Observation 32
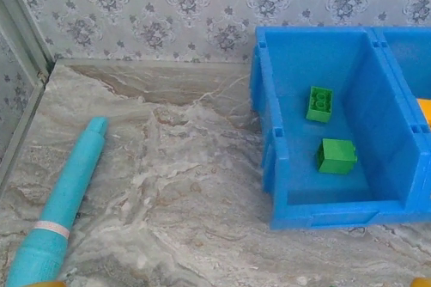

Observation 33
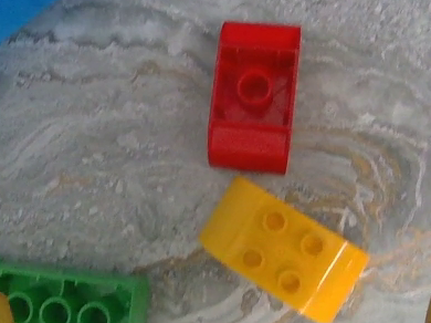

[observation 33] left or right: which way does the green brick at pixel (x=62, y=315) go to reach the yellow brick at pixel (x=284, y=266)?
right
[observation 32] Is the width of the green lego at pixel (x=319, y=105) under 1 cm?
no
